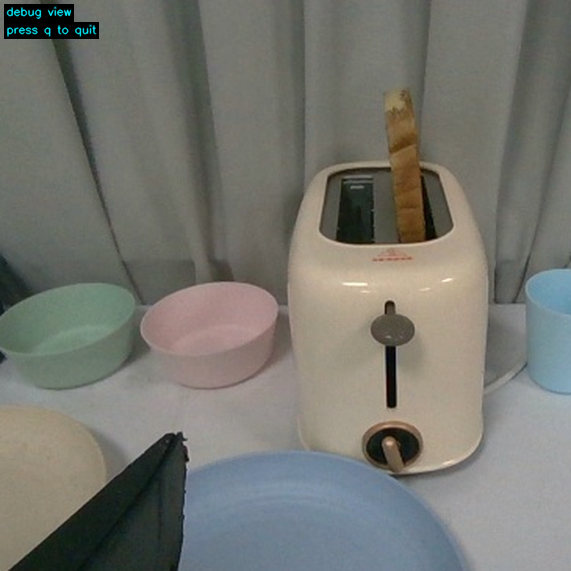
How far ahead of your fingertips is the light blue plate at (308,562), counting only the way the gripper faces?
approx. 167 mm
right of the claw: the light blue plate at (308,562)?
no
